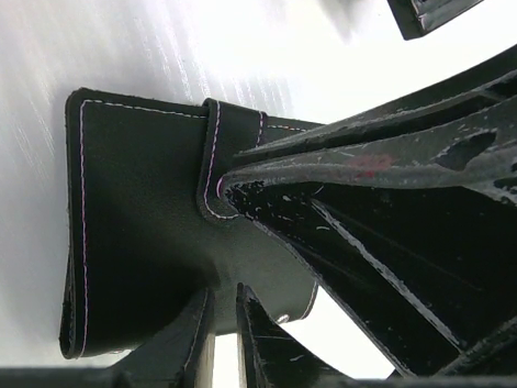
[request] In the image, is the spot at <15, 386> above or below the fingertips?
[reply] below
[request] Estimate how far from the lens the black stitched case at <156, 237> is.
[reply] 14 cm
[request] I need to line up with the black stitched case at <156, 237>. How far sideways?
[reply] 2 cm left
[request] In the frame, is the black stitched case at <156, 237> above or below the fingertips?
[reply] above
